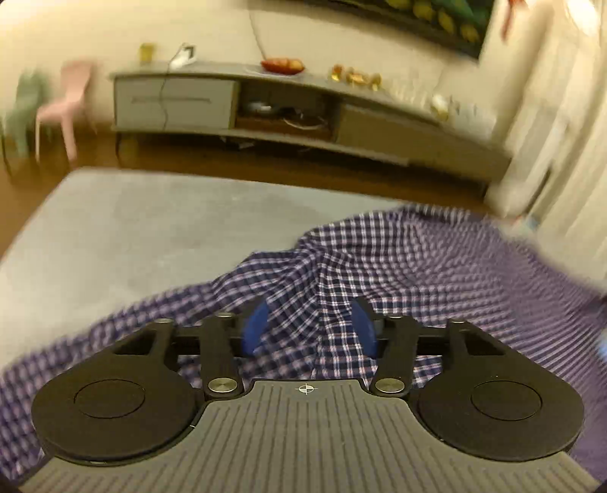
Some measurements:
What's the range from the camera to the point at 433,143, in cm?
Roughly 133.1 cm.
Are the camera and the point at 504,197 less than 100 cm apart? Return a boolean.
False
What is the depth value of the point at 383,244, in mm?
Roughly 296 mm.
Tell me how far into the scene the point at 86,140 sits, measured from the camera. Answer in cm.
Roughly 130.9 cm.
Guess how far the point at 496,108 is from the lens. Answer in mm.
Roughly 1547 mm.
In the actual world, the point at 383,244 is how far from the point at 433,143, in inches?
Roughly 50.7 in.
